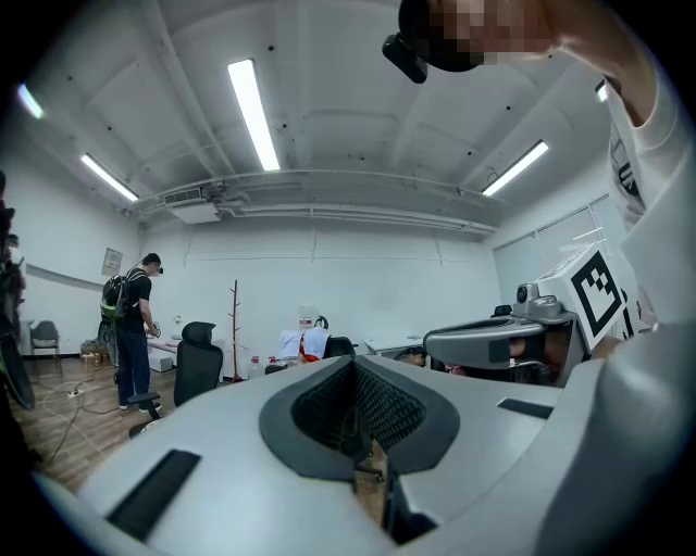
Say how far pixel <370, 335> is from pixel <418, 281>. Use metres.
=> Just about 1.211 metres.
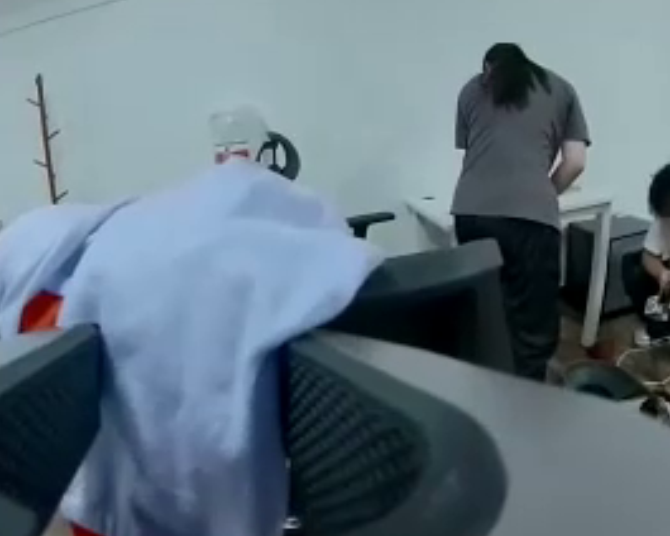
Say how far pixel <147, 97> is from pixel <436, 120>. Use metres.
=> Just about 1.559 metres.
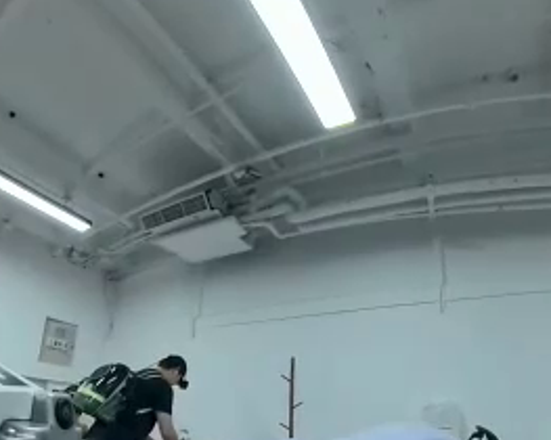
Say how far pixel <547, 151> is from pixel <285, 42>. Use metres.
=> Just about 2.204 metres.
